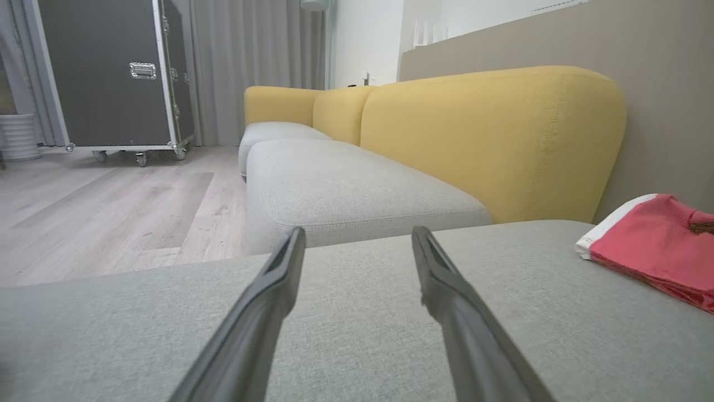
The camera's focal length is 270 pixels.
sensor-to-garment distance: 11.5 inches
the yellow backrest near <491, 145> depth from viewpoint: 28.2 inches
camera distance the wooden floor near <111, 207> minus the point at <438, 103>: 15.6 inches
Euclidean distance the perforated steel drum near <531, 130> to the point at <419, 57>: not in frame
